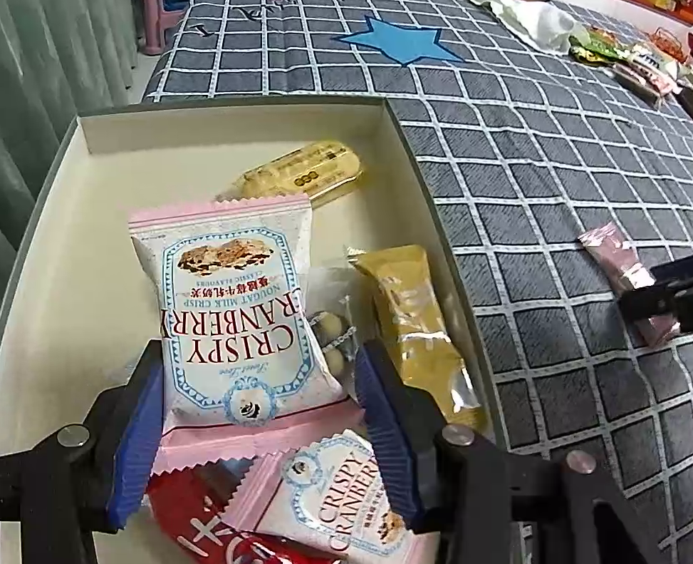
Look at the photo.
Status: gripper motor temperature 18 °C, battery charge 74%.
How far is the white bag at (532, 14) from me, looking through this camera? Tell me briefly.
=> Its depth is about 17.9 inches.
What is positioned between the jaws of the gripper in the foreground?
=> A pink and white packet labelled Crispy Cranberry is between the jaws of the gripper.
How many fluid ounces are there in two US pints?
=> There are 32 US fluid ounces in two US pints.
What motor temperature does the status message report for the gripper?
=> The reported gripper motor temperature is 18 °C.
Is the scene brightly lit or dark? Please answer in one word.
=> Bright
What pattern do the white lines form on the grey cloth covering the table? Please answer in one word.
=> Grid
